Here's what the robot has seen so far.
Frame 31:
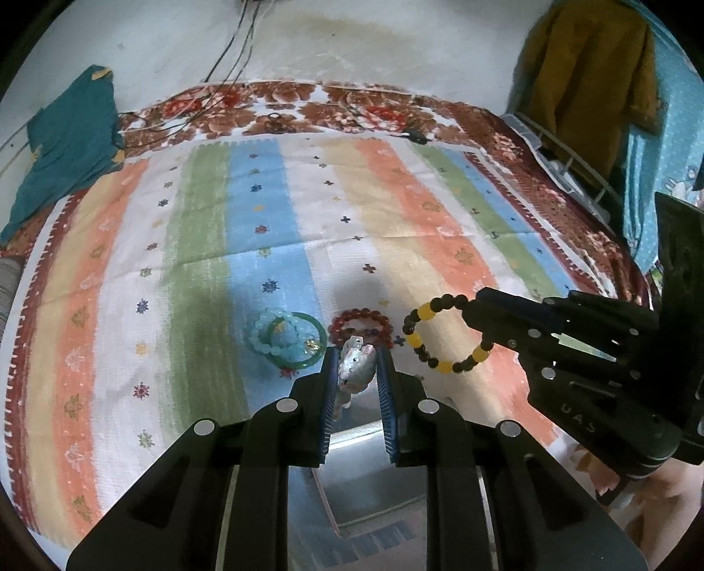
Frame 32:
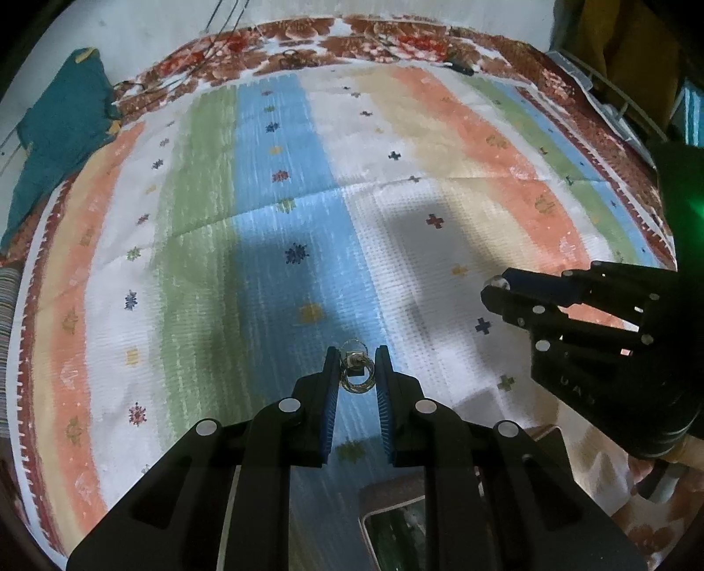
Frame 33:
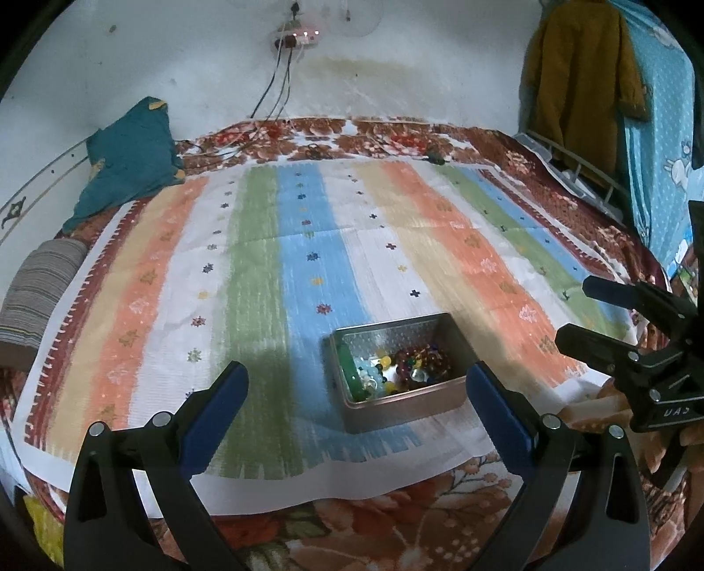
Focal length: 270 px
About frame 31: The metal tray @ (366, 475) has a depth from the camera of 23.0 cm.
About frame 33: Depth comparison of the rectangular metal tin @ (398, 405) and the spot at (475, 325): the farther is the spot at (475, 325).
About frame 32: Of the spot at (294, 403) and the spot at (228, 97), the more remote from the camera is the spot at (228, 97).
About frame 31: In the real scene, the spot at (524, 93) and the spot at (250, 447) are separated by 152.3 cm, point to point.
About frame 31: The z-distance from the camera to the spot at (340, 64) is 71.5 cm.
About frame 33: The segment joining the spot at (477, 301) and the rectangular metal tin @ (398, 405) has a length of 26.0 cm.
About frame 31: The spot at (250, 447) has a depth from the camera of 5.6 cm.
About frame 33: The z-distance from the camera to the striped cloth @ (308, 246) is 48.1 cm.
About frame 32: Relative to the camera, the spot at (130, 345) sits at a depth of 19.1 cm.
